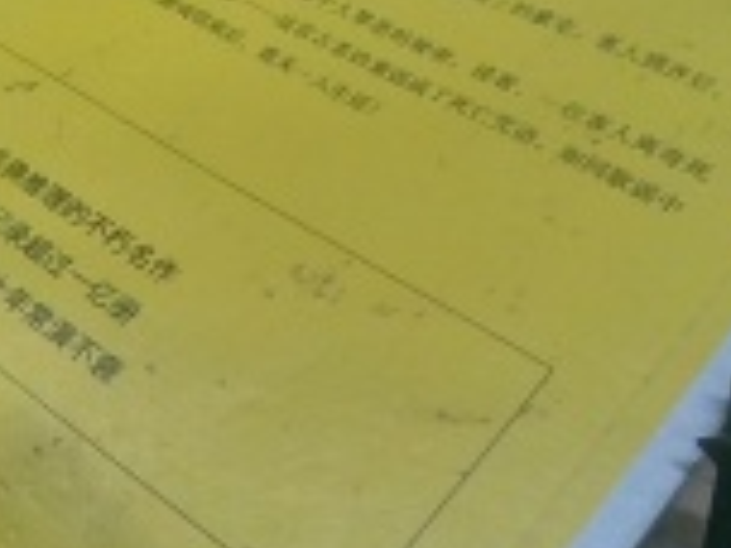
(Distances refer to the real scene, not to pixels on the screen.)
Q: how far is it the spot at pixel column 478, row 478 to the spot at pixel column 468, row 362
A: 1.1 cm
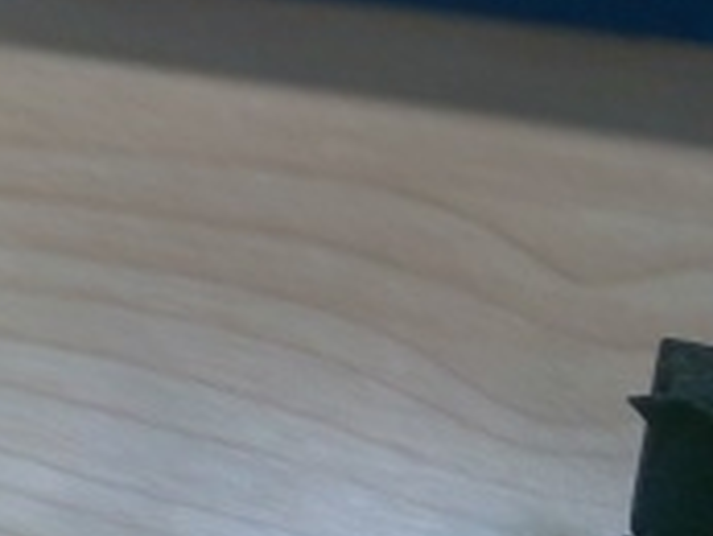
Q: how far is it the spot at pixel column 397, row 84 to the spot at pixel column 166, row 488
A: 8.4 cm
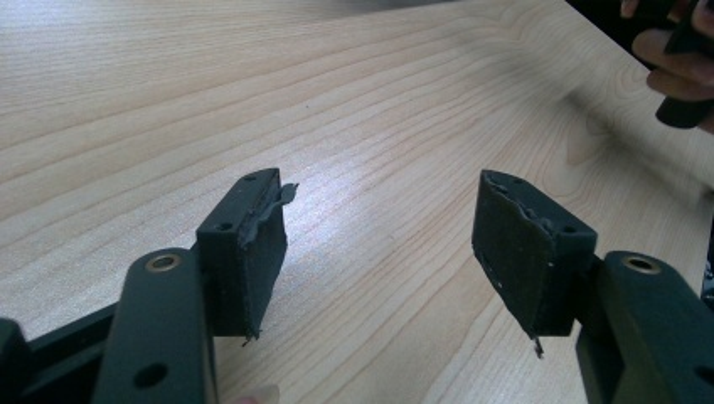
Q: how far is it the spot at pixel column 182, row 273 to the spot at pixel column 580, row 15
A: 50.6 cm
